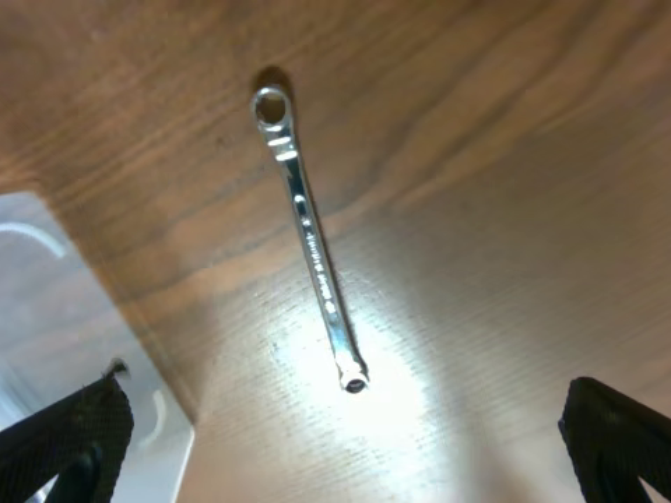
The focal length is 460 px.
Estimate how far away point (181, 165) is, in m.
0.218
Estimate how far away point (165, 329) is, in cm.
24.6
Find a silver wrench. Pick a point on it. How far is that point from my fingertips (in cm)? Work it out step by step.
Where the fingertips would meet: pixel (341, 415), depth ≈ 9.5 cm
Silver wrench: pixel (270, 105), depth ≈ 21.0 cm
Forward = object depth - fingertip depth = 21.0 - 9.5 = 11.5 cm
Right of the fingertips ≈ -3.3 cm
Down from the fingertips ≈ -10.2 cm
Straight-line distance = sqrt(forward^2 + right^2 + down^2) = sqrt(11.5^2 + (-3.3)^2 + (-10.2)^2) = 15.7 cm
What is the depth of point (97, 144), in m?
0.215
